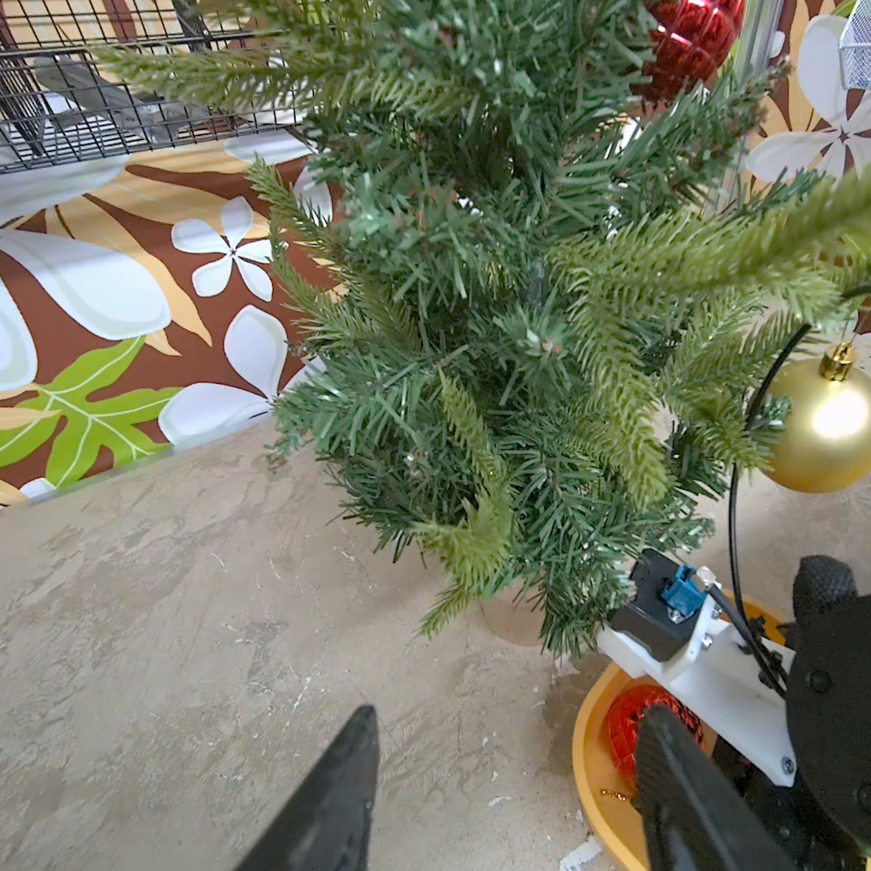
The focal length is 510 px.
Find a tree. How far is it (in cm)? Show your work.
Position in the image: (547, 307)
Opposite edges: (201, 53), (768, 457)
Apparent span = √((768 − 201)² + (457 − 53)²) = 696 px
Real span ≈ 22.8 cm
Distance = focal length × real span / apparent span = 510 × 22.8 / 696 = 16.7 cm
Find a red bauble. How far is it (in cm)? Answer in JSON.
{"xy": [627, 697], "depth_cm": 30.1}
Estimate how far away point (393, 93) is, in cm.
15.7
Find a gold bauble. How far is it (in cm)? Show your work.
Position in the image: (834, 439)
Opposite edges: (828, 492), (830, 350)
Apparent span = √((830 − 828)² + (492 − 350)²) = 142 px
Real span ≈ 5.8 cm
Distance = focal length × real span / apparent span = 510 × 5.8 / 142 = 20.8 cm
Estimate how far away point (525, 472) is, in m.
0.195
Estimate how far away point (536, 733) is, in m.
0.331
